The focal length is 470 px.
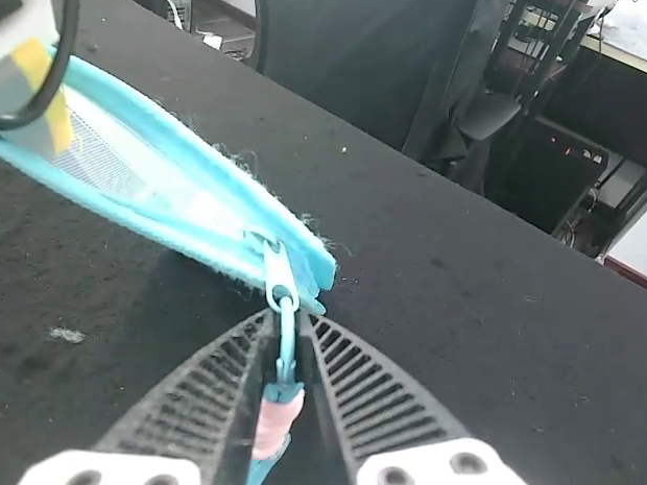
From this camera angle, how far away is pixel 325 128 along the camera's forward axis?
0.472 meters

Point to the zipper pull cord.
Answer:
(287,360)

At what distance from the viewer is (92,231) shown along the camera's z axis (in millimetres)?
309

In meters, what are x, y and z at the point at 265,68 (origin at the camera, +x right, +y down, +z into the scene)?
(-0.091, -0.274, 0.743)

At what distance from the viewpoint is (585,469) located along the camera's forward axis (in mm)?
279

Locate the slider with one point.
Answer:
[276, 272]

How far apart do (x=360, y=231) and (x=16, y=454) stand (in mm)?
256

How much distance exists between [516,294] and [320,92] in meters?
0.484

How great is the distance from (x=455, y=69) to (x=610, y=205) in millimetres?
1129

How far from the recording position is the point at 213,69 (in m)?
0.508

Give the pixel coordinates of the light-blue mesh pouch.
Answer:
[150,185]

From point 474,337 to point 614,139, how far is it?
1245 millimetres

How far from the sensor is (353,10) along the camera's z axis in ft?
2.113

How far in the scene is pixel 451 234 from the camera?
0.398 metres

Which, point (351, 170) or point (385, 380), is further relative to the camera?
point (351, 170)

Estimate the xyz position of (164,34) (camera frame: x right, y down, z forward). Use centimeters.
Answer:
(-18.2, -23.8, 54.0)

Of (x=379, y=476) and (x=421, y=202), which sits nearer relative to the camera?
(x=379, y=476)

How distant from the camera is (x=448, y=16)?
608mm

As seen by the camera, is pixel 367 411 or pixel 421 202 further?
pixel 421 202

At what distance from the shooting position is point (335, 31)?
670mm
